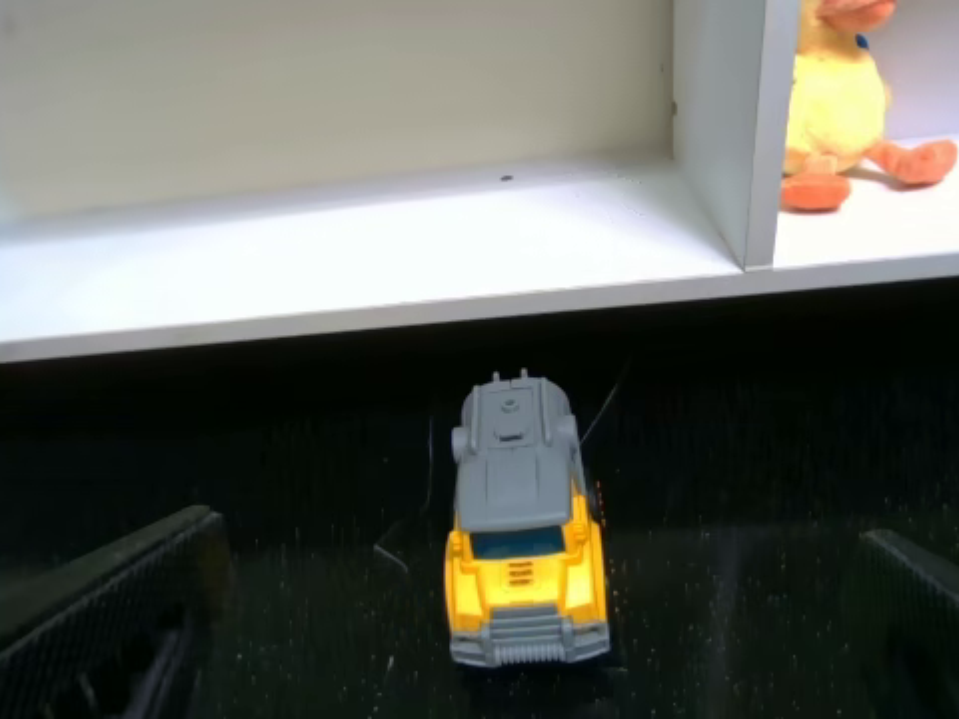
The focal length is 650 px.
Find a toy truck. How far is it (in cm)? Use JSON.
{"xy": [524, 542], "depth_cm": 21.9}
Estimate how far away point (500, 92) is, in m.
0.43
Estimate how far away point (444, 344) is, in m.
0.44
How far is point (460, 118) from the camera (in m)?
0.44
